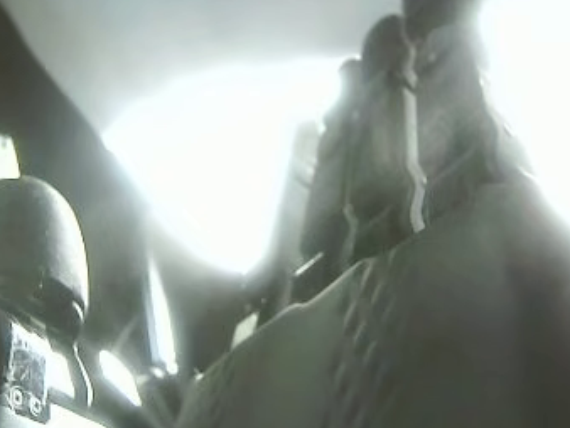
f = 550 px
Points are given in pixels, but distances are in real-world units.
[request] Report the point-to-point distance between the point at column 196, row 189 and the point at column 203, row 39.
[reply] about 16.6cm
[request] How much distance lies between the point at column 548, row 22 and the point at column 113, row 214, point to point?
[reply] about 49.7cm
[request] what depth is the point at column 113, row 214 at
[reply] about 63.8cm
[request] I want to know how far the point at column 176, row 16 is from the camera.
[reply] about 40.1cm
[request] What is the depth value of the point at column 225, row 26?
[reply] about 38.5cm
